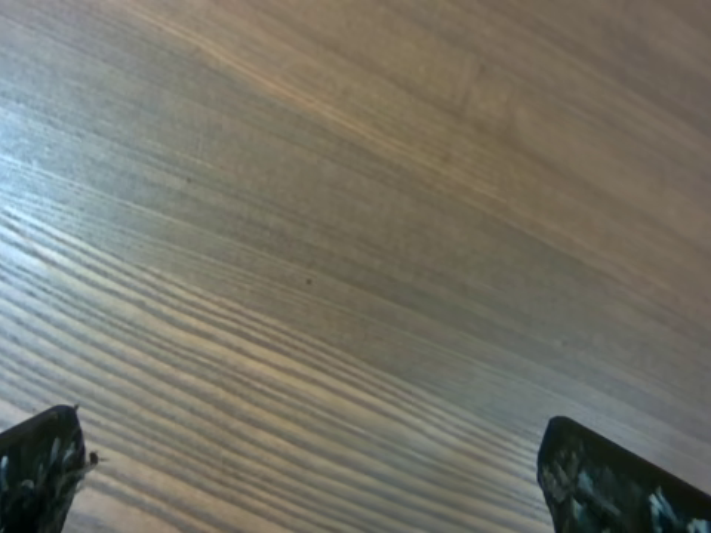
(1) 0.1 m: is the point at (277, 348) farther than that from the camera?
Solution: yep
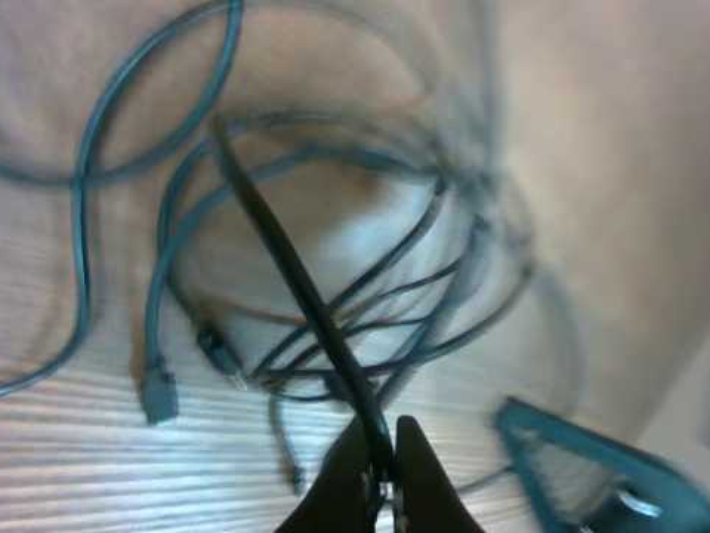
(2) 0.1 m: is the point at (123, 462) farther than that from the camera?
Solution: yep
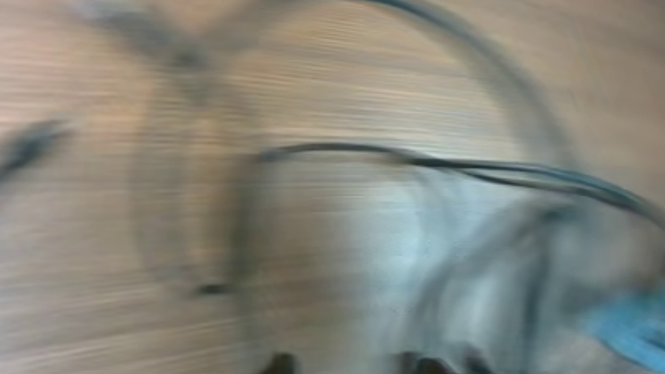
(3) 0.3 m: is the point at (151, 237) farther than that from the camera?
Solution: nope
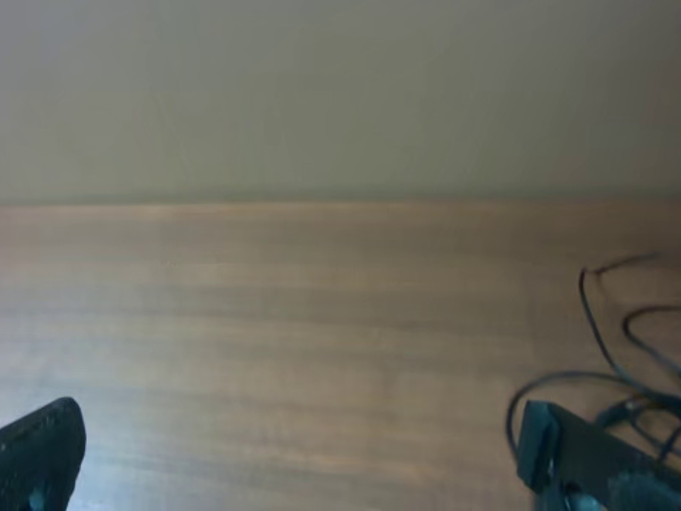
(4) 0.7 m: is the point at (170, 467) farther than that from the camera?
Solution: nope
